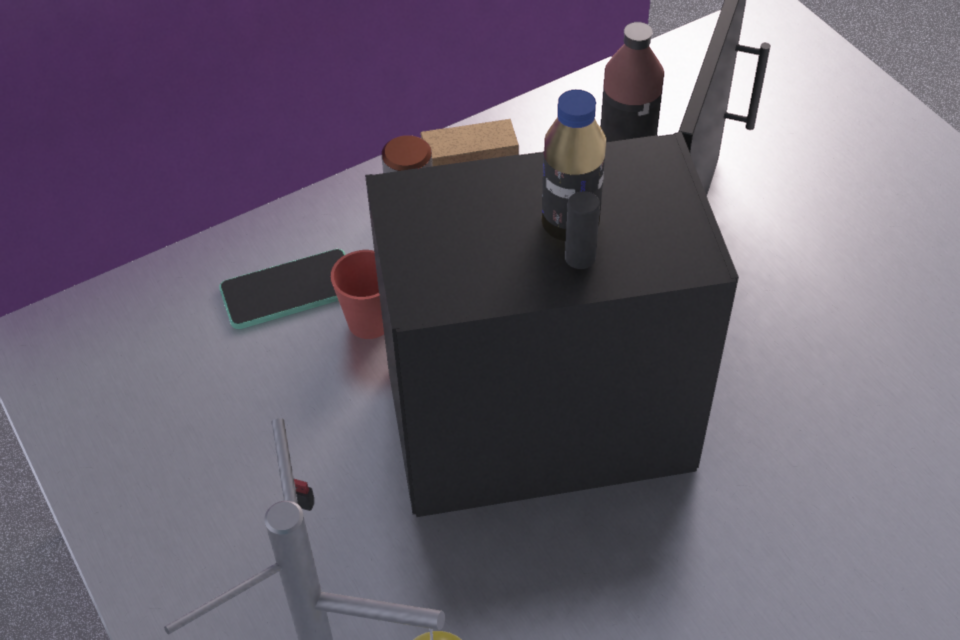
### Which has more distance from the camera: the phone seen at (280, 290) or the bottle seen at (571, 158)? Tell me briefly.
It's the phone.

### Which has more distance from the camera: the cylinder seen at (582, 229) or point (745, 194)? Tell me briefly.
It's point (745, 194).

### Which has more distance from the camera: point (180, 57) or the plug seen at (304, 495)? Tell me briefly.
It's point (180, 57).

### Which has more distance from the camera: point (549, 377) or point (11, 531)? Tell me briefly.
It's point (11, 531).

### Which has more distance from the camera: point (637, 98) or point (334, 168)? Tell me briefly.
It's point (334, 168).

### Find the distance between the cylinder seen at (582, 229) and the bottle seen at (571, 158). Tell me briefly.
6 centimeters

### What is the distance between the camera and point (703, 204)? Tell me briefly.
Somewhere near 111 centimeters.

